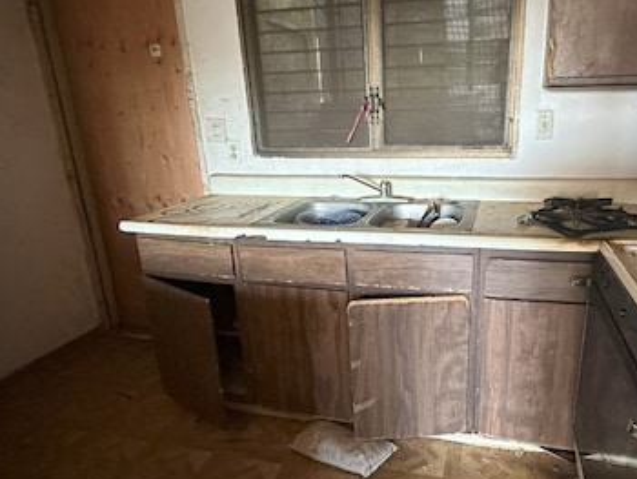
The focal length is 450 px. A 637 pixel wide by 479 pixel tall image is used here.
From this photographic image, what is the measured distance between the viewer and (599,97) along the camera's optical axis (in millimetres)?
1660

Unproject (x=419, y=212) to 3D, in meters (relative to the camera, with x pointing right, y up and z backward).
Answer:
(0.47, 0.12, -1.95)

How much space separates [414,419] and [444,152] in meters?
1.13

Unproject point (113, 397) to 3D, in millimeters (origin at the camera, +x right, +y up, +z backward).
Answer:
(-946, -770, -2346)

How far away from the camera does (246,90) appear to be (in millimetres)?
2265

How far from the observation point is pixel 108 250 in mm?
2980

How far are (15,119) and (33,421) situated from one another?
1479mm

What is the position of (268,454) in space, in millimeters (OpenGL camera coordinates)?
(-175, -855, -1813)

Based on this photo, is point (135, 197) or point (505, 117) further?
point (135, 197)

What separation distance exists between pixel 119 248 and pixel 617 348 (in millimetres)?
2726

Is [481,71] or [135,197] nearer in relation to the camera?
[481,71]

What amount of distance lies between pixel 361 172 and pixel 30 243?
1806 millimetres

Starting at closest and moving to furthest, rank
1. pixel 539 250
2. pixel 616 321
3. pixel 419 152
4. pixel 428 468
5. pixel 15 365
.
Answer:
1. pixel 616 321
2. pixel 539 250
3. pixel 428 468
4. pixel 419 152
5. pixel 15 365

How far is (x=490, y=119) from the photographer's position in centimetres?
186

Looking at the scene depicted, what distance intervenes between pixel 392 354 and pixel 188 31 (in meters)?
1.79

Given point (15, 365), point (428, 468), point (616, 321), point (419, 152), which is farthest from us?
point (15, 365)

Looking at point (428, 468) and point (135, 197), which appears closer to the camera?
point (428, 468)

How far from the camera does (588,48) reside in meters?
1.36

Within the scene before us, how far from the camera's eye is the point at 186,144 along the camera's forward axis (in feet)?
8.34

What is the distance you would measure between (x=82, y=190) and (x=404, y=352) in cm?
219

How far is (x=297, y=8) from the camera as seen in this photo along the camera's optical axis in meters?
2.09

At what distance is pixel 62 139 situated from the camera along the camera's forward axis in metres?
2.78

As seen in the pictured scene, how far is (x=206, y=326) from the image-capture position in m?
1.82
